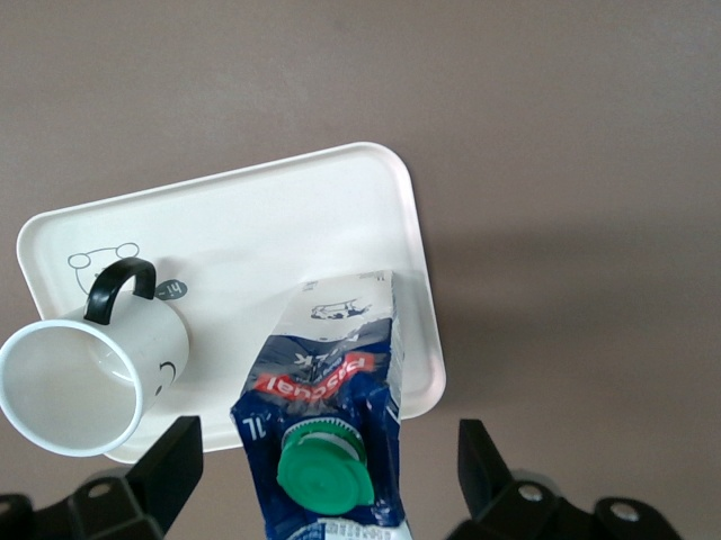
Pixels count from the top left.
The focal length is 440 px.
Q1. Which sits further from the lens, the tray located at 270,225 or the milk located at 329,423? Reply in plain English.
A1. Out of the milk located at 329,423 and the tray located at 270,225, the one further from the camera is the tray.

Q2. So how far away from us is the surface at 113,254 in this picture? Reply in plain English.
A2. The depth at the surface at 113,254 is 13.5 inches.

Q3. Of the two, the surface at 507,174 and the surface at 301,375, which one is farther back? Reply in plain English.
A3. Of the surface at 507,174 and the surface at 301,375, the camera is farther from the surface at 507,174.

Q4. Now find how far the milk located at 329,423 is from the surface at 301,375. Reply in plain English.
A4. The vector from the surface at 301,375 to the milk located at 329,423 has a length of 1.8 inches.

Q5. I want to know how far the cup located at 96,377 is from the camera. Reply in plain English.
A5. The camera's distance to the cup located at 96,377 comes out to 13.7 inches.

